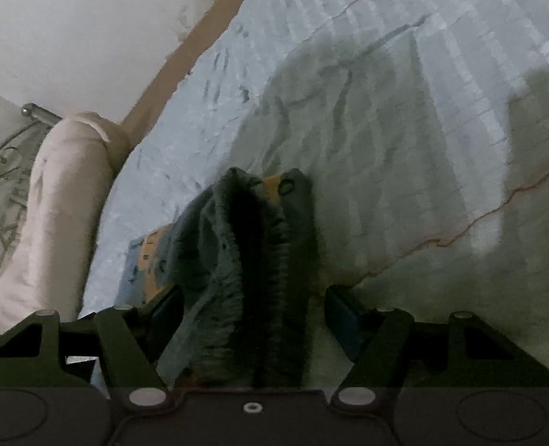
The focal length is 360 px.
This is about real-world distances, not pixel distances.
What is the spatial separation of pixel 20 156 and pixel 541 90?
2012 millimetres

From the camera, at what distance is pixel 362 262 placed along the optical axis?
15.2 cm

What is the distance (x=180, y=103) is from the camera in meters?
0.583

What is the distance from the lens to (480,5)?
146 mm

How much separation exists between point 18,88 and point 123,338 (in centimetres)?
209.8

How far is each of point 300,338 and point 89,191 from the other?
2.782 feet

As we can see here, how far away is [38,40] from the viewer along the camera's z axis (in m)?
1.253

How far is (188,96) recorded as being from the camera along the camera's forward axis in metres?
0.551

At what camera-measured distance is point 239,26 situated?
48.0 cm

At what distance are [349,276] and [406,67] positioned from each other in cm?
12.2

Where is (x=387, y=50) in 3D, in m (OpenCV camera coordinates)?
(0.072, -0.107, 0.197)

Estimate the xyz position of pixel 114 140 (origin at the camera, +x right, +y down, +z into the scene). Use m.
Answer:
(-0.490, -0.251, 0.991)

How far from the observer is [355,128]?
19.7 centimetres

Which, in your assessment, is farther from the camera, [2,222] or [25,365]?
[2,222]

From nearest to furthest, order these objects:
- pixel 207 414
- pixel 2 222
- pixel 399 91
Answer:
pixel 207 414 → pixel 399 91 → pixel 2 222

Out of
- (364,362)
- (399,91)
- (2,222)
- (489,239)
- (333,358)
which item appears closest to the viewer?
(364,362)

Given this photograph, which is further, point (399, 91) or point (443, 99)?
point (399, 91)

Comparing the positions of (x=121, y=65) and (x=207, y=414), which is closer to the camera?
(x=207, y=414)

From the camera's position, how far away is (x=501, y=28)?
0.433 ft

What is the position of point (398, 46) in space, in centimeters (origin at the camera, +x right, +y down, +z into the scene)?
(7.8, -10.8, 19.0)

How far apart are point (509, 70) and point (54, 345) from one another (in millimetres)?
194

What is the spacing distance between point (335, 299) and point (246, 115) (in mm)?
250

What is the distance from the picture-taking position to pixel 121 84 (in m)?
1.529
